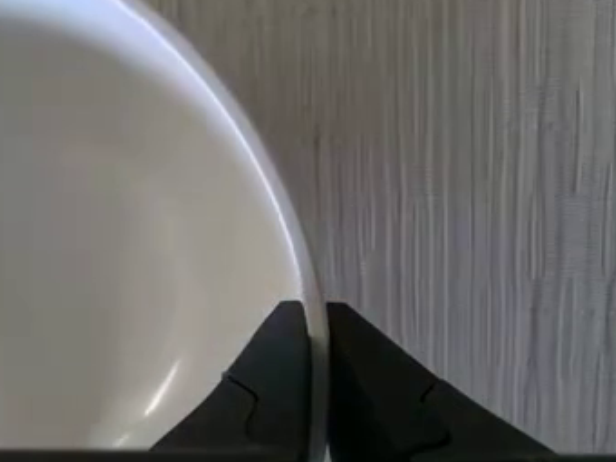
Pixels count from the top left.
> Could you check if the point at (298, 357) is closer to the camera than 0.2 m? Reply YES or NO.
YES
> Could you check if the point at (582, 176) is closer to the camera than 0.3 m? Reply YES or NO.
YES
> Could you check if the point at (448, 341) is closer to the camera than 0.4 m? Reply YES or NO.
YES
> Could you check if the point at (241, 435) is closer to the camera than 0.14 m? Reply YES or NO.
YES
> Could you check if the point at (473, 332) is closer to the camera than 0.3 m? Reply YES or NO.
YES
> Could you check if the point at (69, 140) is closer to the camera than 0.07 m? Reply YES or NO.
NO
